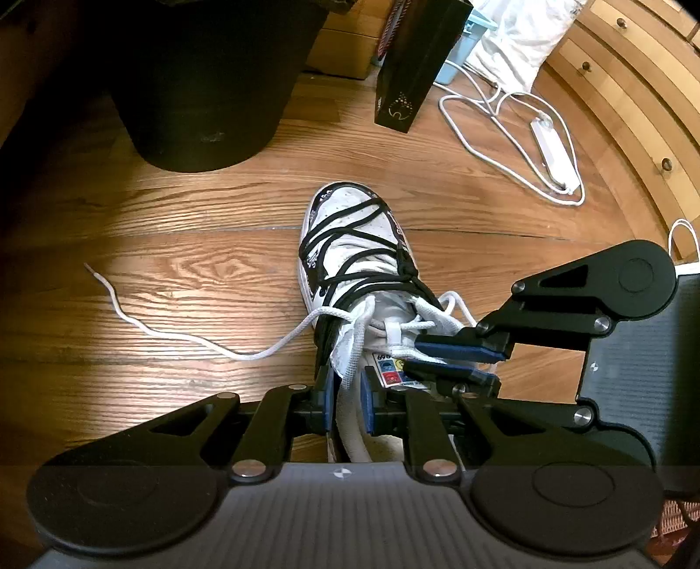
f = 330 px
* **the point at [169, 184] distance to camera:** 11.5 inches
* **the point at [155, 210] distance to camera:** 10.9 inches
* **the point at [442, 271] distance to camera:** 13.3 inches
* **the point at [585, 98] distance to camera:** 24.3 inches
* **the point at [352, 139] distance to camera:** 15.3 inches
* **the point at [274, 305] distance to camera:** 10.7 inches
